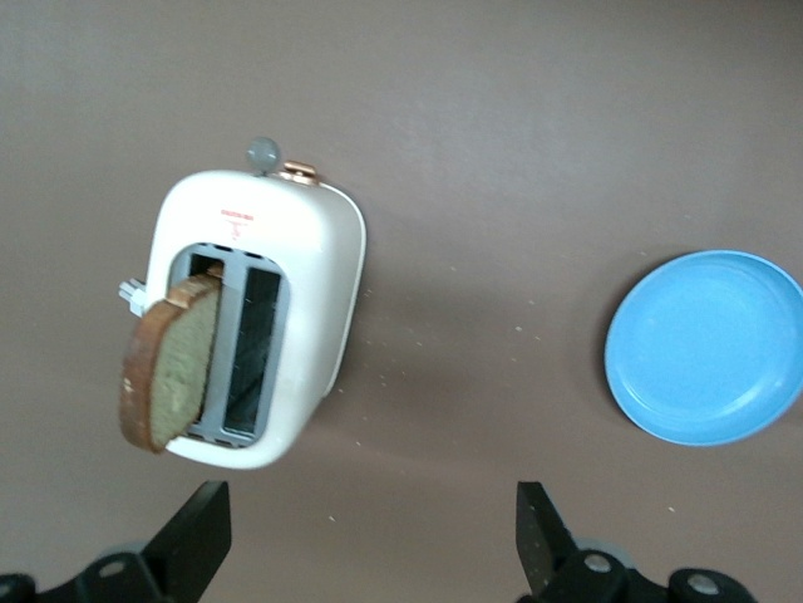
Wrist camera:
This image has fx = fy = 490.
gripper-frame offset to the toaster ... Left by 7.2 cm, up by 9.8 cm and forward by 17.5 cm
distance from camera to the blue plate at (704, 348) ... 48.6 cm
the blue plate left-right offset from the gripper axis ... Right by 31.1 cm
